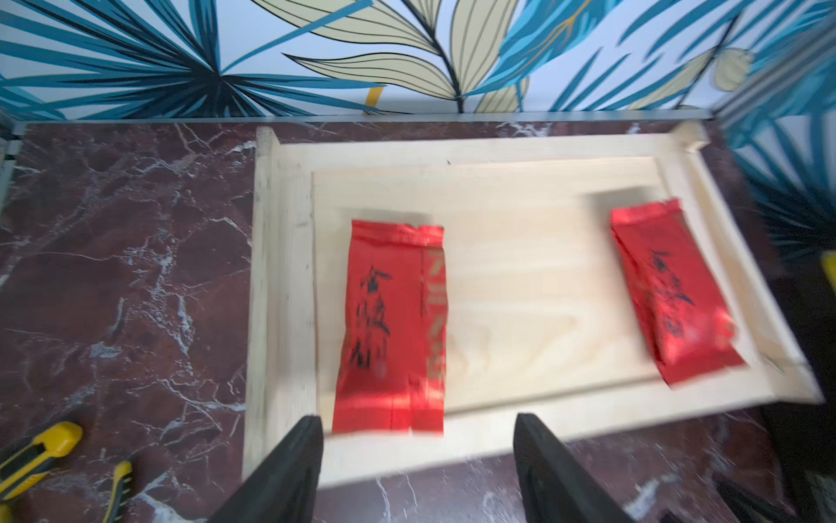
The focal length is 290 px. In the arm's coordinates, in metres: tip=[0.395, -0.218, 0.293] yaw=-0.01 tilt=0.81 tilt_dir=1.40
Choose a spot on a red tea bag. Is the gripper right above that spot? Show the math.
Red tea bag: at (390, 382)
Where the gripper would land: (399, 405)
Error right in the image ≈ -0.005 m
Error up in the image ≈ 0.010 m
Image right, in the arm's axes = (cos(yaw), sin(yaw)) = (cos(-0.01), sin(-0.01)) = (1.000, -0.010)
Image up, in the arm's axes = (-sin(yaw), cos(yaw)) = (0.010, 1.000)
Move = error right · image right + error up · image up = -0.005 · (1.000, -0.010) + 0.010 · (0.010, 1.000) = (-0.005, 0.010) m
Target = tip + move = (0.395, -0.218) + (-0.005, 0.010) = (0.390, -0.208) m
Length of the move = √((-0.005)² + 0.010²) = 0.011 m
Lined up (within 0.02 m)? 0.011 < 0.02, so yes
